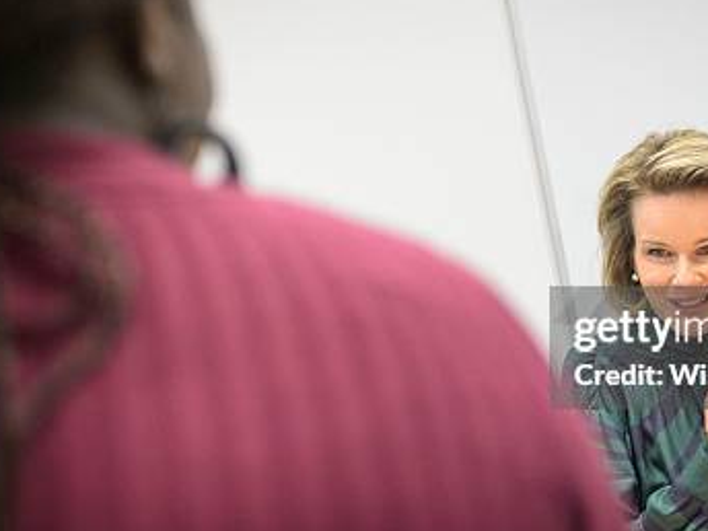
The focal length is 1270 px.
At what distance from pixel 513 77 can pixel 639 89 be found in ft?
0.99

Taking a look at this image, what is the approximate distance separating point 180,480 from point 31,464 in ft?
0.19

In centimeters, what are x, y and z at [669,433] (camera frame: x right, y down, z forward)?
(57, 30, 227)

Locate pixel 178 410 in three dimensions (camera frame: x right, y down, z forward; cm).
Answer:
(-7, 6, 53)

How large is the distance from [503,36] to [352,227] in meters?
2.47

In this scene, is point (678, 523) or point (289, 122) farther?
point (289, 122)

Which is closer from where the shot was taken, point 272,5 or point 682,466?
point 682,466

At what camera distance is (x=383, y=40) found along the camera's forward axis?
293 cm

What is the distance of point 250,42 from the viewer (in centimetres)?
290

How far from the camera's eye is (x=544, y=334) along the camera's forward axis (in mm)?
2927

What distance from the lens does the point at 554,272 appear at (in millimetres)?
2946

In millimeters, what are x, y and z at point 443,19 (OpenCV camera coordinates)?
(210, -578, 2952)

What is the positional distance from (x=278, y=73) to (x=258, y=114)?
11cm

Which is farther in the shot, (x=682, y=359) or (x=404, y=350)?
(x=682, y=359)

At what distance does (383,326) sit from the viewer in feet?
1.82

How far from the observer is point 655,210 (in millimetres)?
2345

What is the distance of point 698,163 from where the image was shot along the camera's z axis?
2.31 m

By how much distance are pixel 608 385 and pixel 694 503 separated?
0.36m

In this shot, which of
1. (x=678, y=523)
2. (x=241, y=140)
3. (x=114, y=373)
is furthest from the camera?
(x=241, y=140)

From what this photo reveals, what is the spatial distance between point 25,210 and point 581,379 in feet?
6.35

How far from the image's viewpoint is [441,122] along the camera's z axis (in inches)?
116

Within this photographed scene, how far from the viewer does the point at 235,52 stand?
9.50ft

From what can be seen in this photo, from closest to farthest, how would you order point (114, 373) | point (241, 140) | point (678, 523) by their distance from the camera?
point (114, 373)
point (678, 523)
point (241, 140)
